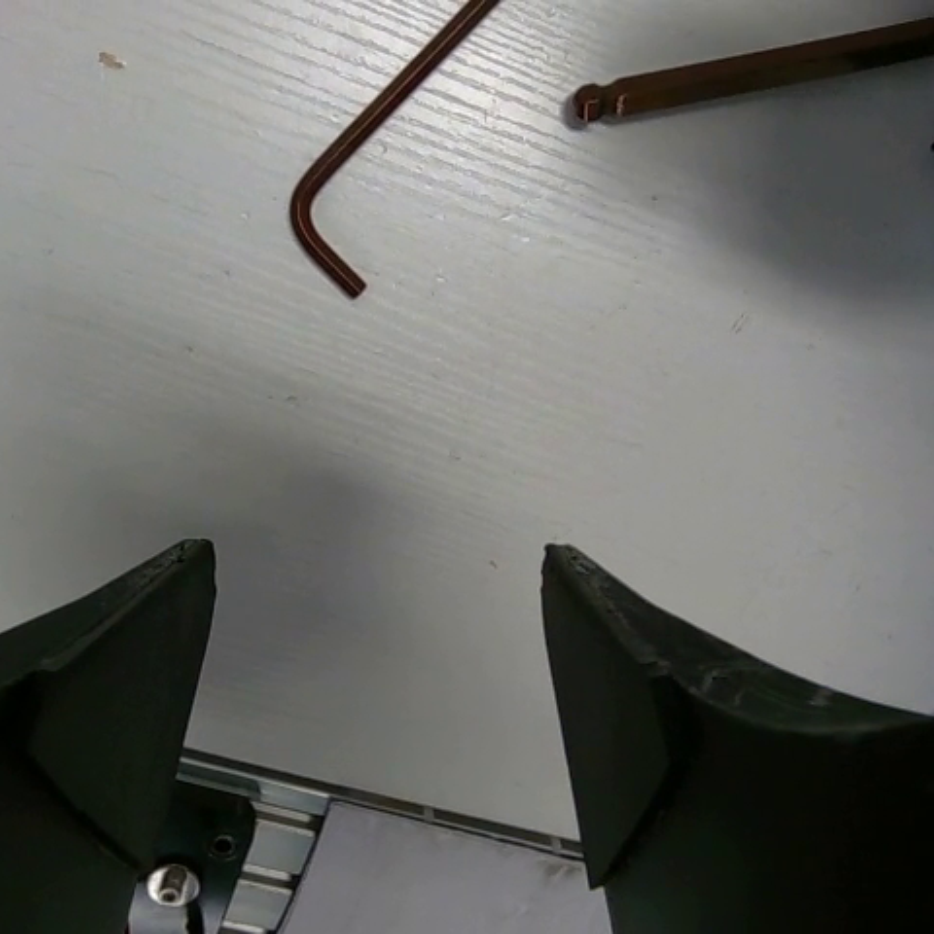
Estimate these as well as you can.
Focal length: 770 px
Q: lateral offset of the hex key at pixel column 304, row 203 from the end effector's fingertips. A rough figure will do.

Approximately 2 cm to the left.

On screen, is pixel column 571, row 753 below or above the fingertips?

Pixel column 571, row 753 appears below the fingertips in the picture.

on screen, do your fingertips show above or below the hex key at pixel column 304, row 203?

In the photo, the fingertips are below the hex key at pixel column 304, row 203.

